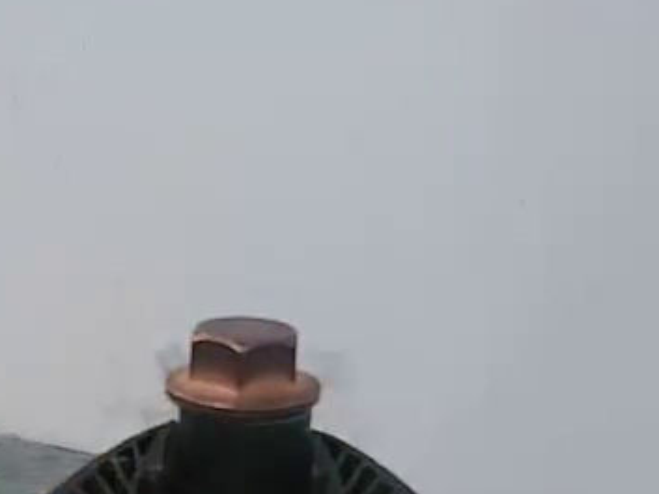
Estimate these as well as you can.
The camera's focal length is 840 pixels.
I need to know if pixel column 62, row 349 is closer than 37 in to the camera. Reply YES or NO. YES.
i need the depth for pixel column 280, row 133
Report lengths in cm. ~39.0 cm.
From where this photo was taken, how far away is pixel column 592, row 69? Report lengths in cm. ~37.2 cm.
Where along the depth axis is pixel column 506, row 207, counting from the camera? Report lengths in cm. ~38.5 cm.
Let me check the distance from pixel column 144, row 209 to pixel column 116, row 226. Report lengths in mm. ~17 mm.
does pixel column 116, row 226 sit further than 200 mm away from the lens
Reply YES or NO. YES.
